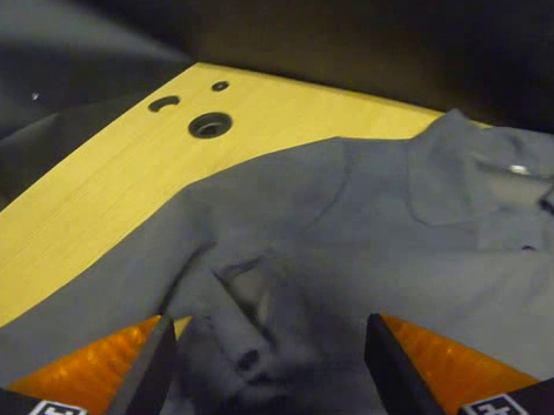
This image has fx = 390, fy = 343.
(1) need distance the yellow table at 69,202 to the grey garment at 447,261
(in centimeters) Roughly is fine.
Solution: Around 37 cm.
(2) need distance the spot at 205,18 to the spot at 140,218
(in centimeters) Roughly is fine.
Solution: Around 30 cm.
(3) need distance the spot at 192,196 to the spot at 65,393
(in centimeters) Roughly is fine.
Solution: Around 23 cm.
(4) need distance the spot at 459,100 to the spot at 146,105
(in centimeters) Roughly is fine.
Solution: Around 41 cm.
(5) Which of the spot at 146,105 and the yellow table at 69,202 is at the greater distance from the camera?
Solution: The spot at 146,105.
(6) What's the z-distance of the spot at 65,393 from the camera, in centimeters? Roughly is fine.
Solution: Looks like 8 cm.
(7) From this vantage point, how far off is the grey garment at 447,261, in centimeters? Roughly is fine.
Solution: Maybe 26 cm.
